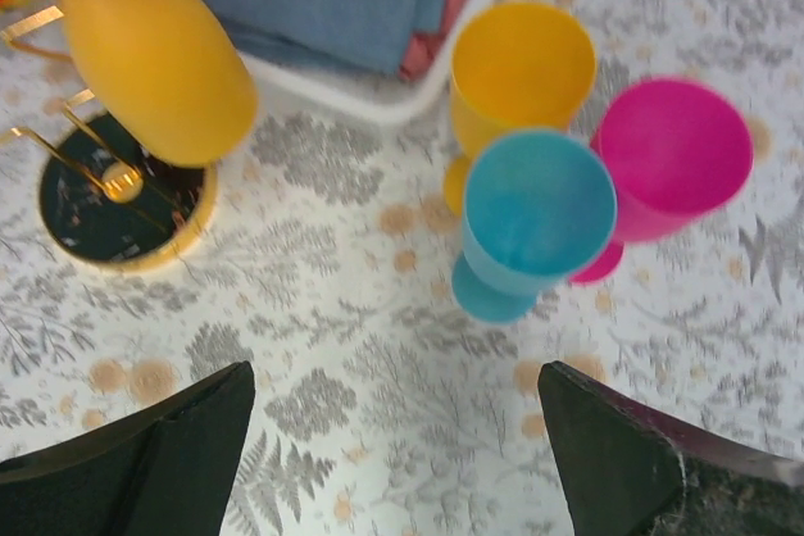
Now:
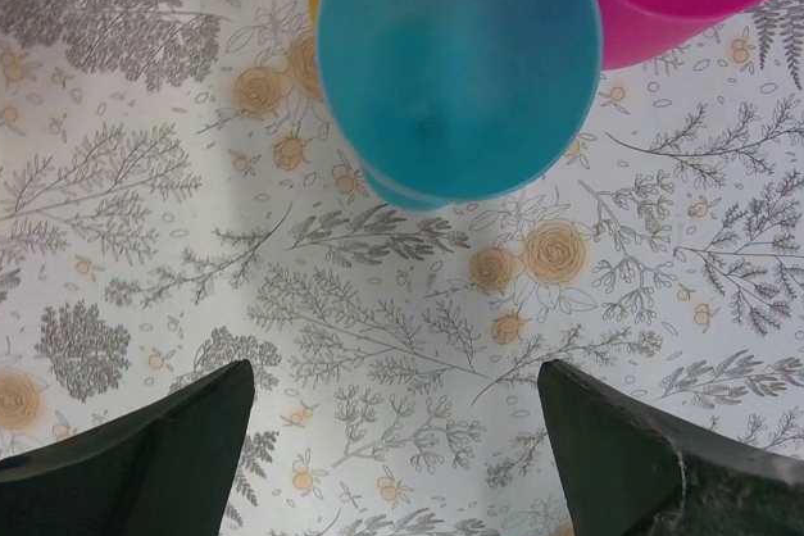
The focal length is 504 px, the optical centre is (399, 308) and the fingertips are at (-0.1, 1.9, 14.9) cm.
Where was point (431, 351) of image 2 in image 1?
[471, 430]
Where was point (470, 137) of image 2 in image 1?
[534, 267]
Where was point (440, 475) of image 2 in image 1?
out of view
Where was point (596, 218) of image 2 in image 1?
[617, 359]
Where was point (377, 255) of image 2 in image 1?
[448, 346]
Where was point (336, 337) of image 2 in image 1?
[402, 399]
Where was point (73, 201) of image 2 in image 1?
[252, 258]
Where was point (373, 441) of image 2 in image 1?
[408, 492]
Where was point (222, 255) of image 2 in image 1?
[338, 318]
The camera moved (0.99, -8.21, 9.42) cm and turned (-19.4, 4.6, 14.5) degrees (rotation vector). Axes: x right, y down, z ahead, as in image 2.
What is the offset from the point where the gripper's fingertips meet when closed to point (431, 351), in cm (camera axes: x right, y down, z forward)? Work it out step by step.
Same point in image 1: (471, 430)
Lens distortion: small
Corrected for the turn = (471, 430) rotated by (19.4, -4.6, -14.5) degrees = (435, 242)
Parallax in y = 242 - 351 = -109 px
Pixels from centre = 242 - 308 = -66 px
Depth = (focal length * move down - pixels from centre * move ahead) / parallax = (504 * (-8.21) - (-66) * 9.42) / (-109) = (-4137.84 - (-621.72)) / (-109) = -3516.12 / (-109) = 32.3 cm
Right of the camera = (x - centre x) * depth / focal length = (431 - 399) * 32.3 / 504 = 2.1 cm
Down from the camera = (y - centre y) * depth / focal length = (351 - 308) * 32.3 / 504 = 2.8 cm
Offset = (right, down, depth) - fingertips = (2.1, 2.8, 32.3) - (-0.1, 1.9, 14.9) = (2.2, 0.9, 17.4) cm
Between the fingers? no
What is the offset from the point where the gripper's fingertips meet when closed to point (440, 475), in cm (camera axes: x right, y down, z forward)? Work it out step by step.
Same point in image 1: out of view, so can't triangulate
Depth by eye ~ 33.4 cm
Right of the camera = (x - centre x) * depth / focal length = (440 - 399) * 33.4 / 504 = 2.7 cm
Down from the camera = (y - centre y) * depth / focal length = (475 - 308) * 33.4 / 504 = 11.1 cm
Offset = (right, down, depth) - fingertips = (2.7, 11.1, 33.4) - (-0.1, 1.9, 14.9) = (2.8, 9.2, 18.5) cm
Between the fingers? no
